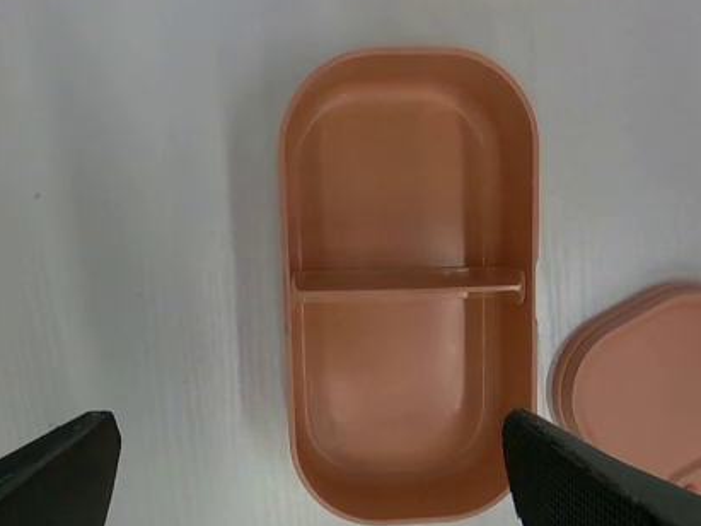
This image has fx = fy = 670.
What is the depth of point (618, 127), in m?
0.301
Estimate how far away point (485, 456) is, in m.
0.308
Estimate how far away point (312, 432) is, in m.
0.307
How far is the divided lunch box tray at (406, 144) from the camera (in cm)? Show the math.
Real size ≈ 19.2 cm
Edge pixels: (408, 50), (408, 521)
Size in pixels = 521 - 50 = 471 px
Distance = focal length · real size / size in pixels = 670 · 19.2 / 471 = 27.3 cm
